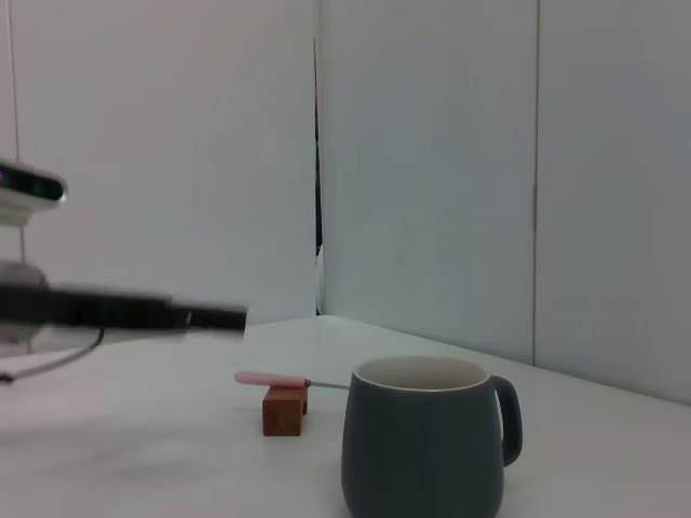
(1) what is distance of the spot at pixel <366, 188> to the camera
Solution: 922 millimetres
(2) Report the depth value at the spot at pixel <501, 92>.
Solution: 718 millimetres
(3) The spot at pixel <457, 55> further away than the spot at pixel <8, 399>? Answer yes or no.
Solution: Yes
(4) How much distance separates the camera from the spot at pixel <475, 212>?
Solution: 763 millimetres
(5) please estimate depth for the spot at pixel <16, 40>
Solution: 762 millimetres
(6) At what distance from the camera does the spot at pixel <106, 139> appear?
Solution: 826 millimetres
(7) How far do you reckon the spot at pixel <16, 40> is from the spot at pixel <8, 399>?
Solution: 420 millimetres
